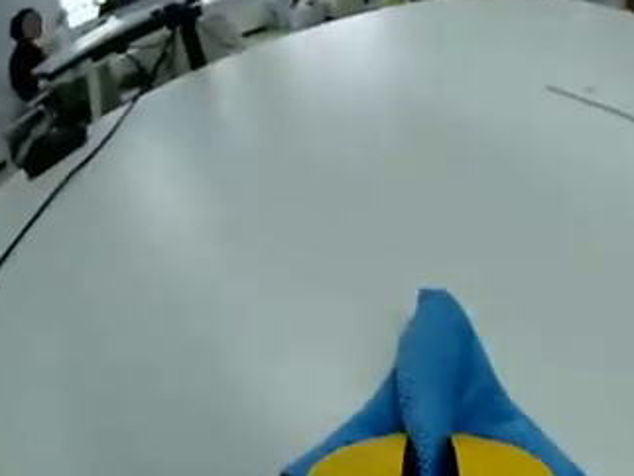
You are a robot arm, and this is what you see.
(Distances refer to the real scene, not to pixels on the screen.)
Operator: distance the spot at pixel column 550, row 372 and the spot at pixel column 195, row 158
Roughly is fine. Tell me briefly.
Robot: Around 12in.
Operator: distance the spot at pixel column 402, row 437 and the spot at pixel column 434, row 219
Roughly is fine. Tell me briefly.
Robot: Around 5in.
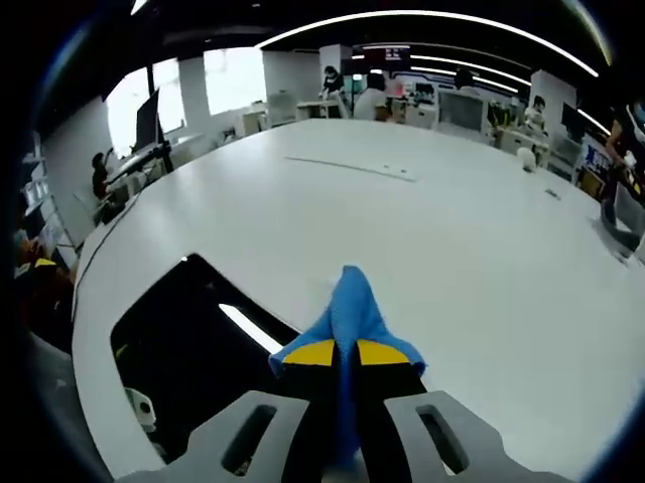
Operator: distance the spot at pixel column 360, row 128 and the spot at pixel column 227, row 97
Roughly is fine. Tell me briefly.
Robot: Around 195in.
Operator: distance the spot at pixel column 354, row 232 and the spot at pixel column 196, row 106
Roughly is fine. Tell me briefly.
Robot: Around 209in.
